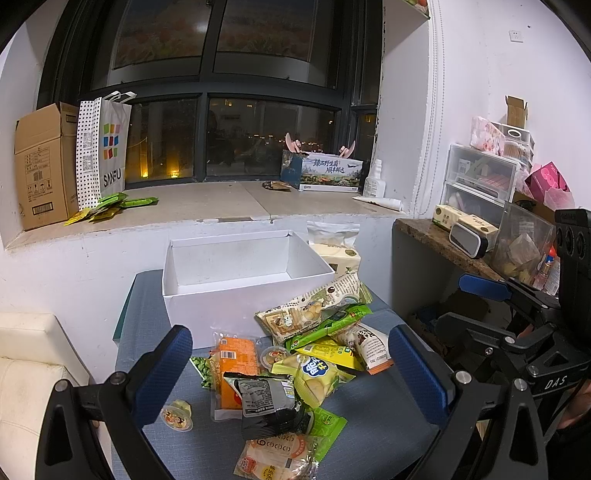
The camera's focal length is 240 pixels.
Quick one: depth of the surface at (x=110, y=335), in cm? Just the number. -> 53.9
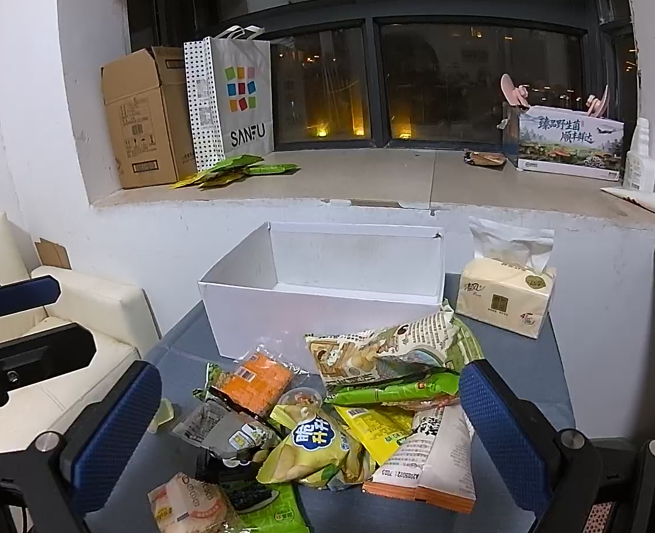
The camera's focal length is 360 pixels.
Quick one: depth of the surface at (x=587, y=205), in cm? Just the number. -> 52.7
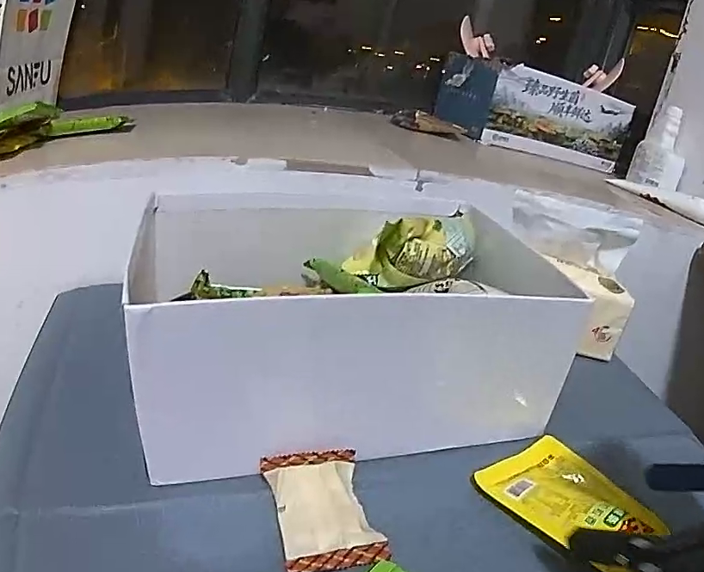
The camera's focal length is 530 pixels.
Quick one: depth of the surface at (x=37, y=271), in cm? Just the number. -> 48.1
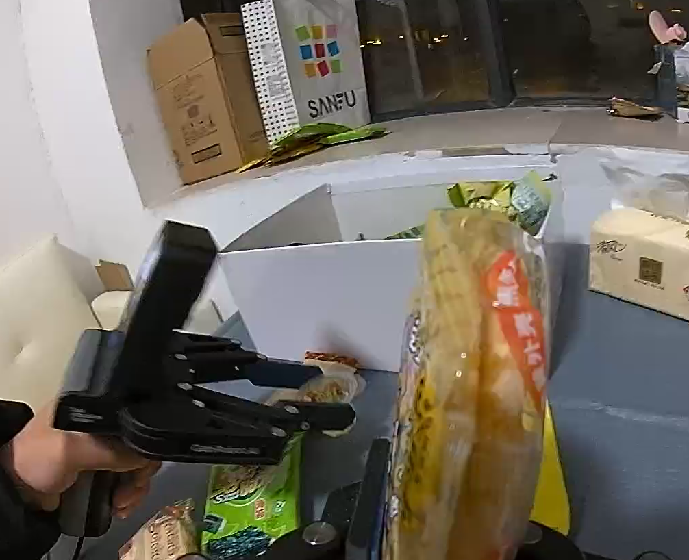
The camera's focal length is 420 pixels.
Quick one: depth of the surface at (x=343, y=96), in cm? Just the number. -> 101.8
